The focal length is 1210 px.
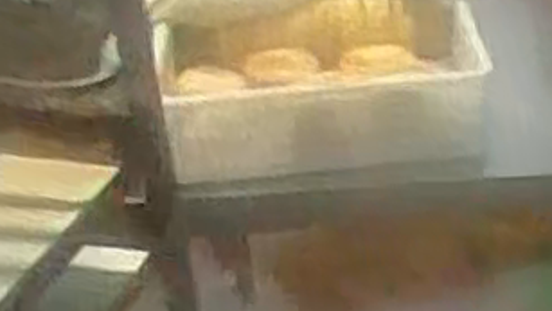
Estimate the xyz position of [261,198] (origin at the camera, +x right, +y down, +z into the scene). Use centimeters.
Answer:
(-1.9, 5.7, 160.1)

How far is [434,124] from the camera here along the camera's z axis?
59.80 inches

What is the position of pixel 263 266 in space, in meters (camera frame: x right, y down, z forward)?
(-0.018, 0.156, 1.709)

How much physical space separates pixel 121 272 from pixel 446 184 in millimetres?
520

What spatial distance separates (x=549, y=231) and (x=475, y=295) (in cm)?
17.4

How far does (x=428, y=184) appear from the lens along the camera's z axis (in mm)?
1553

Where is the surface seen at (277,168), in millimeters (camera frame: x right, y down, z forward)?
(2, 16, 1562)

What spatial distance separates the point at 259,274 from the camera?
5.644 ft

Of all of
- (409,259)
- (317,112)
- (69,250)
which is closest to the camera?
(69,250)

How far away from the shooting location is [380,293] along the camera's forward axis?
1.73 metres

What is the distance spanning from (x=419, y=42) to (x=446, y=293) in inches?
14.23

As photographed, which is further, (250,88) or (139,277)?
(250,88)

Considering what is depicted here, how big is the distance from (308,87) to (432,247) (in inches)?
11.67

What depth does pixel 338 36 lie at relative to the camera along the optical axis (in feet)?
5.55

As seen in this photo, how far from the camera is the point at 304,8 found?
1727mm

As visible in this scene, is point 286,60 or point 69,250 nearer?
point 69,250

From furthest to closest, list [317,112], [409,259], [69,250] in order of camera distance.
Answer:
[409,259] → [317,112] → [69,250]

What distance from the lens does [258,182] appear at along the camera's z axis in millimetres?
1583

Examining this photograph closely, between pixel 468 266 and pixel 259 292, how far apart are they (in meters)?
0.30

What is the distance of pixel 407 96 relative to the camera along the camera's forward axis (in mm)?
1516

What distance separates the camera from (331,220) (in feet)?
5.32

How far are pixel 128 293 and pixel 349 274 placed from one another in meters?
0.57
